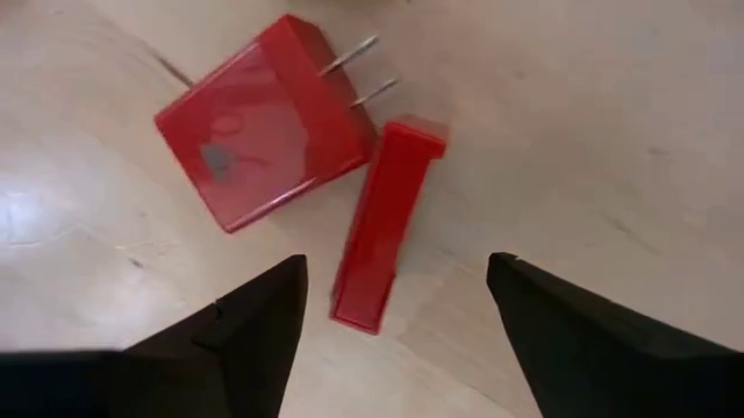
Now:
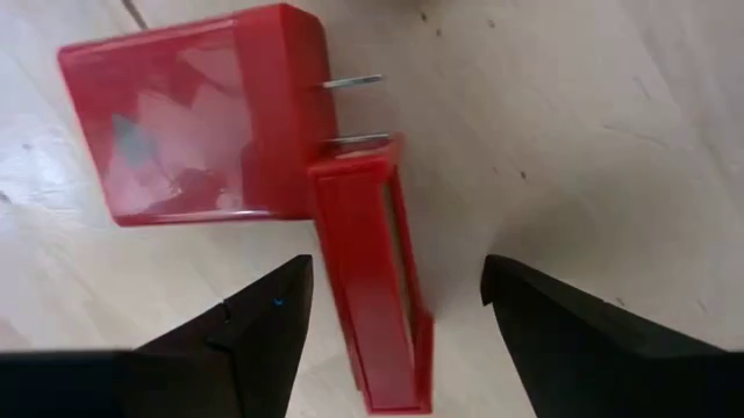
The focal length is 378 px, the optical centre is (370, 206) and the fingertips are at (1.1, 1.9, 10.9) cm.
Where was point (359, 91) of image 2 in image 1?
[364, 63]
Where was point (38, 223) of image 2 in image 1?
[166, 278]
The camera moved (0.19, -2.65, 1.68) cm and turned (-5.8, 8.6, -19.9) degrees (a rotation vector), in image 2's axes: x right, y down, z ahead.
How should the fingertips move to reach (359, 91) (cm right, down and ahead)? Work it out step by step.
Match in image 1: (364, 63)
Lens distortion: small
With the camera's turn undone = (364, 63) rotated by (5.8, -8.6, 19.9) degrees = (365, 14)
Disparity in y = 14 - 91 = -77 px
Pixels from centre = 14 - 206 = -192 px
Depth = (focal length × move down - pixels from centre × move ahead) / disparity = (378 × (-2.65) - (-192) × 1.68) / (-77) = (-1001.7 - (-322.56)) / (-77) = -679.14 / (-77) = 8.8 cm
Right of the camera = (x - centre x) × depth / focal length = (359 - 370) × 8.8 / 378 = -0.3 cm
Down from the camera = (y - centre y) × depth / focal length = (91 - 206) × 8.8 / 378 = -2.7 cm
Offset = (right, down, depth) - fingertips = (-0.3, -2.7, 8.8) - (1.1, 1.9, 10.9) = (-1.4, -4.6, -2.1) cm
Between the fingers? no
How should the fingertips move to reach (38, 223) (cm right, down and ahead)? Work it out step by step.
Match in image 1: (166, 278)
Lens distortion: small
With the camera's turn undone = (166, 278) rotated by (5.8, -8.6, 19.9) degrees = (81, 154)
Disparity in y = 154 - 223 = -69 px
Pixels from centre = 154 - 206 = -52 px
Depth = (focal length × move down - pixels from centre × move ahead) / disparity = (378 × (-2.65) - (-52) × 1.68) / (-69) = (-1001.7 - (-87.36)) / (-69) = -914.34 / (-69) = 13.3 cm
Right of the camera = (x - centre x) × depth / focal length = (38 - 370) × 13.3 / 378 = -11.7 cm
Down from the camera = (y - centre y) × depth / focal length = (223 - 206) × 13.3 / 378 = 0.6 cm
Offset = (right, down, depth) - fingertips = (-11.7, 0.6, 13.3) - (1.1, 1.9, 10.9) = (-12.8, -1.3, 2.4) cm
Between the fingers? no
